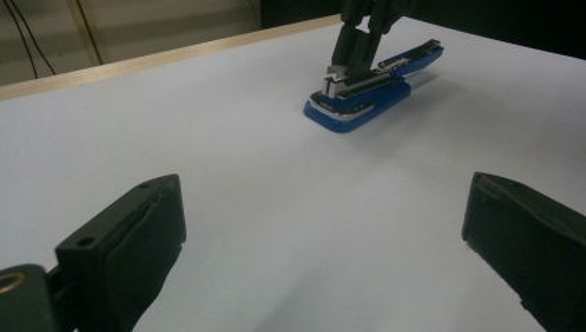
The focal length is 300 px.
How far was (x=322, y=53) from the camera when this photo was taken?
1.429ft

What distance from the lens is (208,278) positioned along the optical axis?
0.162 m

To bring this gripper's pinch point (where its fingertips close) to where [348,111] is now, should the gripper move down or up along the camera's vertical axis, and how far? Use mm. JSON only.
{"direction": "up", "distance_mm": 57}

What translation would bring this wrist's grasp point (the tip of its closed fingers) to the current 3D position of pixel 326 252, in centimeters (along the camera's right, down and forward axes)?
(1.0, 4.5, 6.6)

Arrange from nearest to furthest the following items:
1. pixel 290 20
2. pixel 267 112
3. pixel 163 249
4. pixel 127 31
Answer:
pixel 163 249 → pixel 267 112 → pixel 127 31 → pixel 290 20

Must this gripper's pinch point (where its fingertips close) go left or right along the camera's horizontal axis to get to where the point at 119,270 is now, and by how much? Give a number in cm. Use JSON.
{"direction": "left", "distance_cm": 4.6}

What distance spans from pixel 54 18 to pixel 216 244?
150.4 centimetres

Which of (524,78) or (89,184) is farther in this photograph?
(524,78)

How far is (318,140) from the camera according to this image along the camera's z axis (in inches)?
10.50

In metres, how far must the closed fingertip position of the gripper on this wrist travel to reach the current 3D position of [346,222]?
0.094

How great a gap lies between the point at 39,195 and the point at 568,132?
470 mm

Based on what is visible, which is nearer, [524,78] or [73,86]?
[73,86]

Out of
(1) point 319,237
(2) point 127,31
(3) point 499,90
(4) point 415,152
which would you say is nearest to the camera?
(1) point 319,237

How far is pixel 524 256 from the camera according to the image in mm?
72

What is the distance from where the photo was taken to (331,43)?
47.0 cm

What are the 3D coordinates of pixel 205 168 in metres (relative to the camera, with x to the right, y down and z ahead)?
(-0.066, 0.002, 0.229)

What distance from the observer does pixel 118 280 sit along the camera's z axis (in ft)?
0.200

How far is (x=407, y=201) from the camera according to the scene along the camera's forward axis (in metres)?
0.215

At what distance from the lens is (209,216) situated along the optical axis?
0.194 meters

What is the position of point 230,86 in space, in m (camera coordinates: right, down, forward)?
(-0.069, -0.088, 0.335)

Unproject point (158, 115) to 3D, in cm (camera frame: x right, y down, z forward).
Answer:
(-12.6, -4.7, 28.1)

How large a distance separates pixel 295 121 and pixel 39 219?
0.206 meters

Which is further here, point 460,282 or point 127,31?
point 127,31

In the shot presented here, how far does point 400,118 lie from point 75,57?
1503 mm

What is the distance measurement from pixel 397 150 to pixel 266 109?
0.432 feet

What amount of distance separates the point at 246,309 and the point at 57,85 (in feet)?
1.051

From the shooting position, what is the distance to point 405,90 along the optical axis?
0.335m
